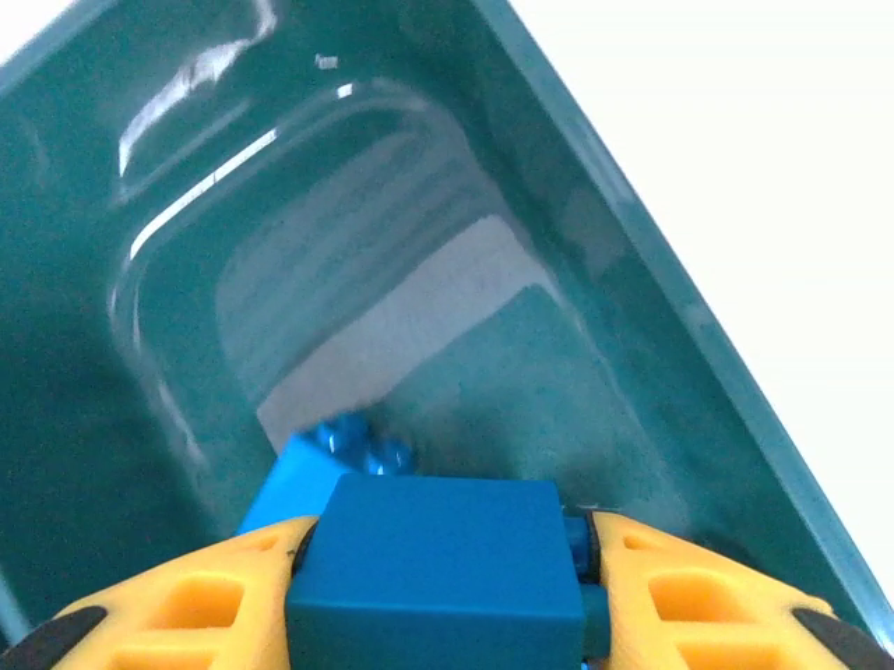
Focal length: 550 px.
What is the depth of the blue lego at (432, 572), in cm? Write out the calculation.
Physical span ≈ 3.6 cm
Edges: (296, 572), (574, 572)
Span in pixels = 574 - 296 = 278 px
Depth = focal length × physical span / span in pixels = 550 × 3.6 / 278 = 7.1 cm
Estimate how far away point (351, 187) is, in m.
0.173
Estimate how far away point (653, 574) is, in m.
0.070
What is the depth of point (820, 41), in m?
0.154
